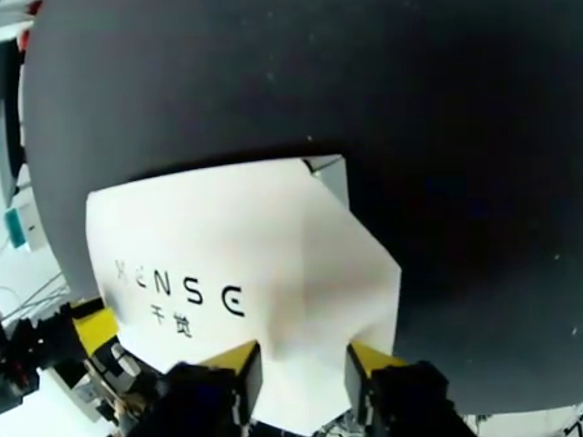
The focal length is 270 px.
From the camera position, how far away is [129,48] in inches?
6.37

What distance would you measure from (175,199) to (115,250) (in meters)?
0.089

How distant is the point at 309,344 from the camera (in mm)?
101

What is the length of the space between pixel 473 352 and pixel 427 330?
0.128ft

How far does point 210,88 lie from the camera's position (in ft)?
0.476

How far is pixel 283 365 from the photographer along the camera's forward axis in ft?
0.355

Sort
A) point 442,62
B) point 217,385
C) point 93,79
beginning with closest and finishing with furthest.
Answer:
point 217,385 < point 442,62 < point 93,79

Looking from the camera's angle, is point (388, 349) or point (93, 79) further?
point (93, 79)

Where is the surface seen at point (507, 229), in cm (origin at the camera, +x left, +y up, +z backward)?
(-10.4, -0.3, -10.0)

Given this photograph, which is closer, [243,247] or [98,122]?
[243,247]

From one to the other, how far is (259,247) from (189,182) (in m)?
0.049

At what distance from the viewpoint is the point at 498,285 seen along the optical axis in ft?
0.358

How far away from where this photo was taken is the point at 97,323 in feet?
0.491

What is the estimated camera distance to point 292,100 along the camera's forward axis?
5.02 inches

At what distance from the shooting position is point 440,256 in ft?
0.396

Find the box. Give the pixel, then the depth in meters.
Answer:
(242, 257), 0.113 meters

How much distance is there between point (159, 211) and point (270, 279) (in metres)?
0.075

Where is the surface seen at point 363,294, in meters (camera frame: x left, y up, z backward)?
(-0.028, -0.029, -0.100)
